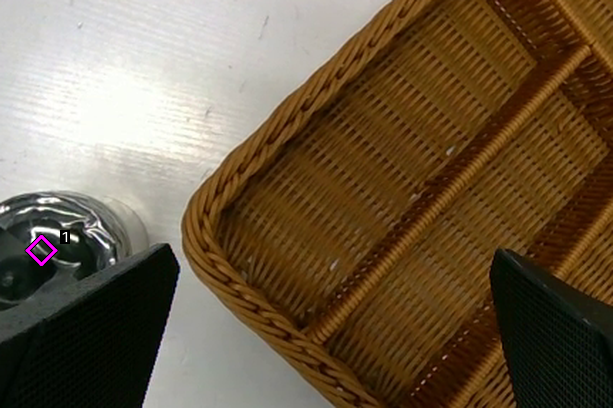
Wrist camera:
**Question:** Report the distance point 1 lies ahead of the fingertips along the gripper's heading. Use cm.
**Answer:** 4

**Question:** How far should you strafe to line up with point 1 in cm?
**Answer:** 12 left

